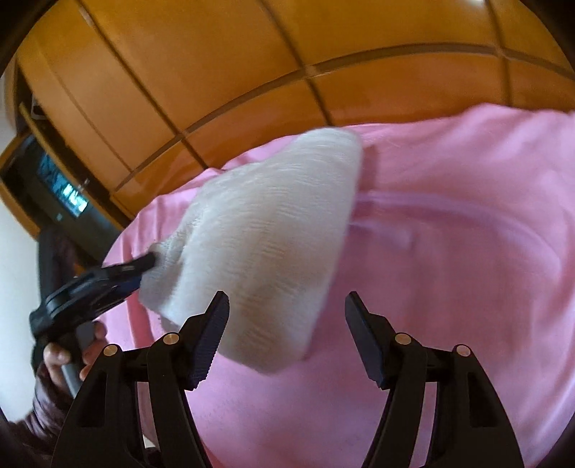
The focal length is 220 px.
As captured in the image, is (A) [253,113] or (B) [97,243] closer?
(A) [253,113]

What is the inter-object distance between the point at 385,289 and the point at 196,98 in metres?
0.52

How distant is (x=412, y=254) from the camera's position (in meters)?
0.18

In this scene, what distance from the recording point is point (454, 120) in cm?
25.5

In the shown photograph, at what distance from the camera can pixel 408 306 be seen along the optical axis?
0.16 meters

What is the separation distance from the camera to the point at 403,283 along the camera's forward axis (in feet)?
0.56

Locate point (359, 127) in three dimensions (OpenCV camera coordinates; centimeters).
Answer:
(13.3, -20.8, 36.0)

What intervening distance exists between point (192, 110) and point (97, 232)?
3.28m

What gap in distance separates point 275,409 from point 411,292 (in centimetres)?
15.2

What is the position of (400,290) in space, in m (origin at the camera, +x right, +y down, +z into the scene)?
(0.095, 0.042, 0.168)

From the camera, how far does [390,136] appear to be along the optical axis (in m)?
0.31

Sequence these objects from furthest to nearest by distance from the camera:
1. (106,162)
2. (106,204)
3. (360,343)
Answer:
(106,204), (106,162), (360,343)

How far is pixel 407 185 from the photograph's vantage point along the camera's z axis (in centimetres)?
22.7

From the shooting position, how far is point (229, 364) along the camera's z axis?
19.4 centimetres

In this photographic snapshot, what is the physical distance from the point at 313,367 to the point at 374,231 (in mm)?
141

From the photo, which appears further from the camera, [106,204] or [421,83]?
[106,204]

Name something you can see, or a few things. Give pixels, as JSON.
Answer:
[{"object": "lit display", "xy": [57, 187]}]

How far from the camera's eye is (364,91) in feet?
1.01
